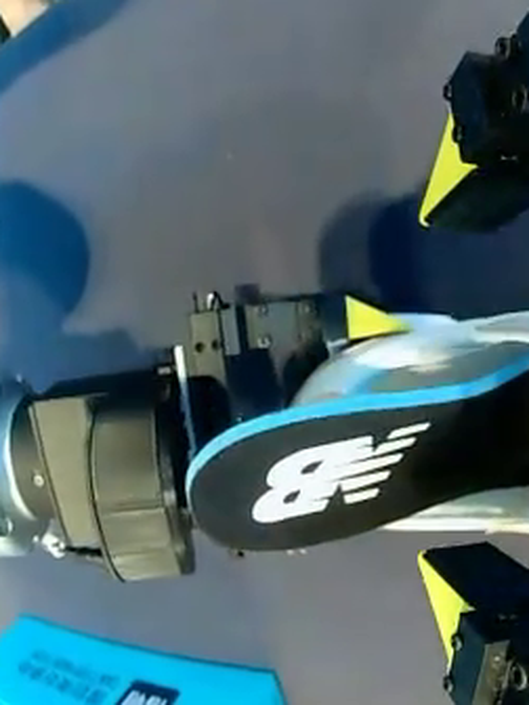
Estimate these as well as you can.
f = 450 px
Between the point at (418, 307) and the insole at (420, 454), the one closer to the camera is the insole at (420, 454).
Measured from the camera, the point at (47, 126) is 30 centimetres away.
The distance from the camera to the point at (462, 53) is 20 centimetres.
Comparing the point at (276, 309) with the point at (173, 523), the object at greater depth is the point at (276, 309).
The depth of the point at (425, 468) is 14 centimetres.
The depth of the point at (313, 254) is 25 centimetres.
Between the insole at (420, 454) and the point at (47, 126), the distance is 36 centimetres.
